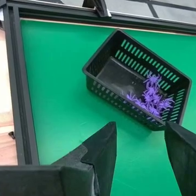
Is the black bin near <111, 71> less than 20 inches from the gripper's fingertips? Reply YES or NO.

YES.

